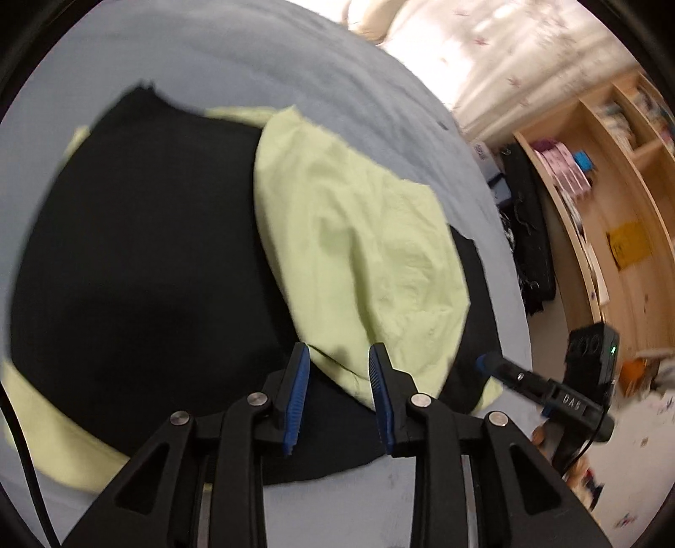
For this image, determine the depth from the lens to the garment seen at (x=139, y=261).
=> Maybe 4.3 in.
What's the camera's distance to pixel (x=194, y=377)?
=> Roughly 4.5 in.
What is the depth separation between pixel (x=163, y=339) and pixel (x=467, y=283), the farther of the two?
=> I'd say 9.1 in.
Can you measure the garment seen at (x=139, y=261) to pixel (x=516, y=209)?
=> It's about 49.9 in.
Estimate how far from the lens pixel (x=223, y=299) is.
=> Estimated at 5.4 in.
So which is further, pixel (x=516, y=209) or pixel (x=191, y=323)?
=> Pixel (x=516, y=209) is further away.
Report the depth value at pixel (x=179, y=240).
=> Roughly 5.1 in.
